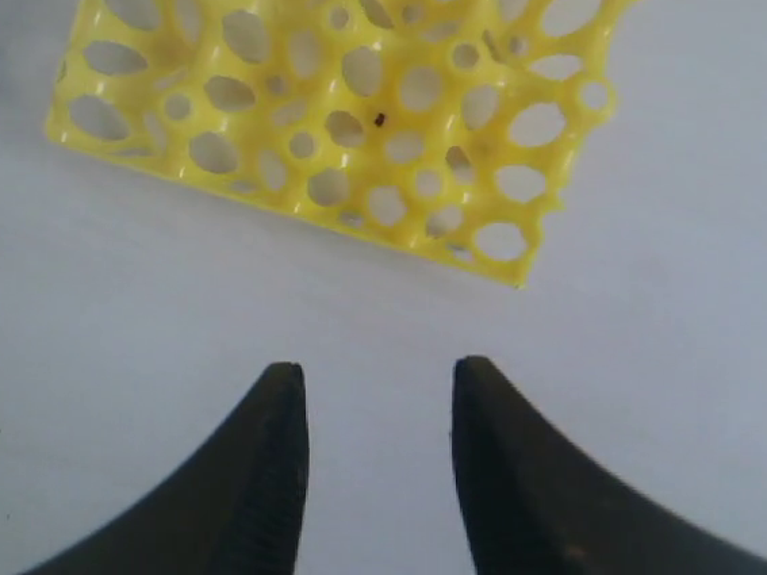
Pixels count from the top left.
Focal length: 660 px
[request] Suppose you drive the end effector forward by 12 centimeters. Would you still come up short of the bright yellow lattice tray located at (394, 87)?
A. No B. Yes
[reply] B.
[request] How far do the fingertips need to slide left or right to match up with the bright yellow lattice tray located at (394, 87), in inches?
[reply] 0.4 inches right
